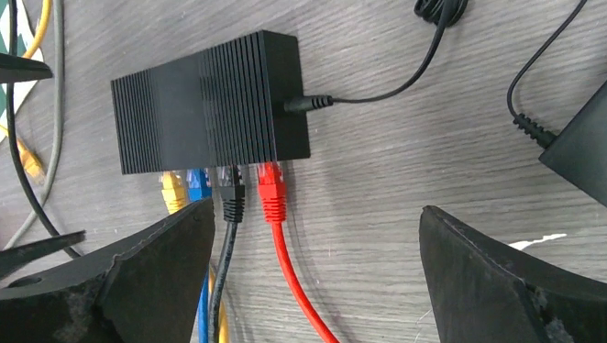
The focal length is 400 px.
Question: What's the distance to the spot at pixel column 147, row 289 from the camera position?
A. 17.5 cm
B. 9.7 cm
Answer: B.

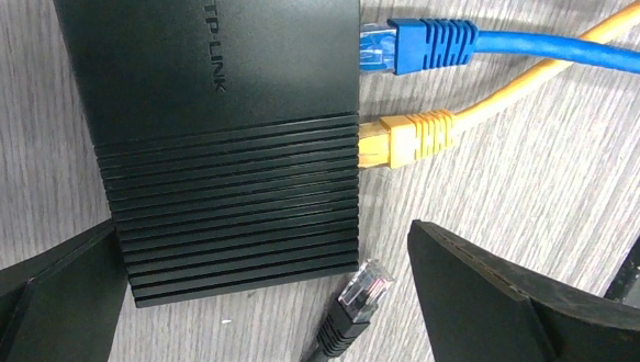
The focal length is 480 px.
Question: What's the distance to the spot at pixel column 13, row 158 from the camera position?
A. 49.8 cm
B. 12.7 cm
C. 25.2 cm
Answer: B.

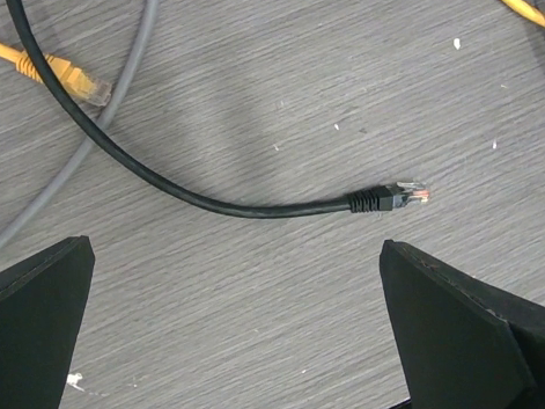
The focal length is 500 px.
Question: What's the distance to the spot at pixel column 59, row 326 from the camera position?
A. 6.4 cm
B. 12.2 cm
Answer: B.

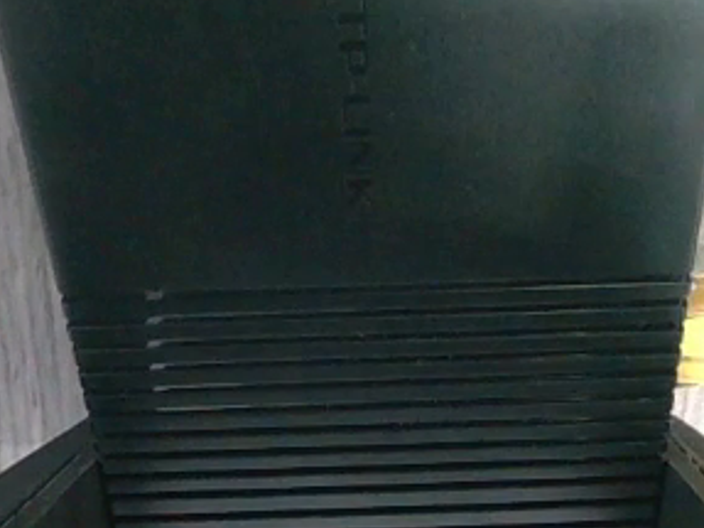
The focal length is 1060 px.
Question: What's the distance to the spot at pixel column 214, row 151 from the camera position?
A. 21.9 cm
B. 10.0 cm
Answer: B.

